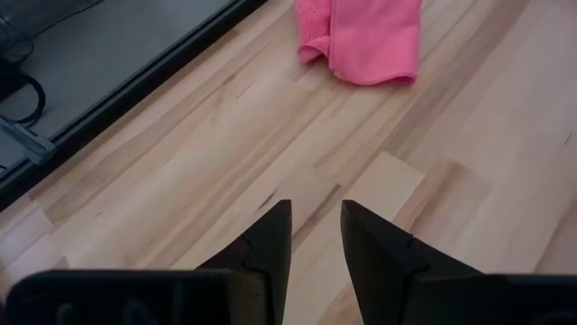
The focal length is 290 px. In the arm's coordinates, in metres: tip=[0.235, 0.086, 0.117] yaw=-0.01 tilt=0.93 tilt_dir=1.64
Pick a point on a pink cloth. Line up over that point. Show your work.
Pink cloth: at (370, 40)
Going straight down, the gripper lands at: (322, 284)
Gap right in the image ~ 0.064 m
Gap up in the image ~ 0.235 m
Image right, in the arm's axes = (cos(yaw), sin(yaw)) = (cos(-0.01), sin(-0.01)) = (1.000, -0.010)
Image up, in the arm's axes = (-sin(yaw), cos(yaw)) = (0.010, 1.000)
Move = gap right * image right + gap up * image up = 0.064 * (1.000, -0.010) + 0.235 * (0.010, 1.000) = (0.066, 0.234) m
Target = tip + move = (0.235, 0.086) + (0.066, 0.234) = (0.301, 0.320) m
Distance to move = sqrt(0.066**2 + 0.234**2) = 0.243 m
Already lined up (within 0.02 m)? 0.243 >= 0.02, so no
